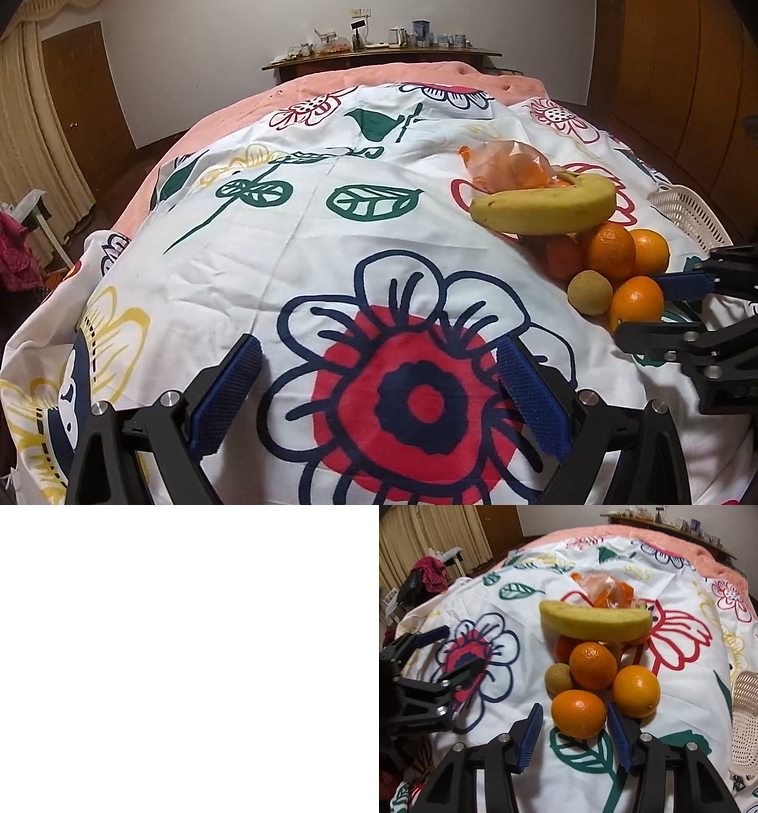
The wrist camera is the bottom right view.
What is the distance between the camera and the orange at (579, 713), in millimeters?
108
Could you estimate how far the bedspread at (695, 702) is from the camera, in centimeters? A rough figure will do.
10
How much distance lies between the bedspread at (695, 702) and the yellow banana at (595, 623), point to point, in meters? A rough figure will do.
0.11
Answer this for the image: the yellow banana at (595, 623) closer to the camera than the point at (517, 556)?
yes
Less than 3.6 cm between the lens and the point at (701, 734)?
no
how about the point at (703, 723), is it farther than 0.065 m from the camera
yes
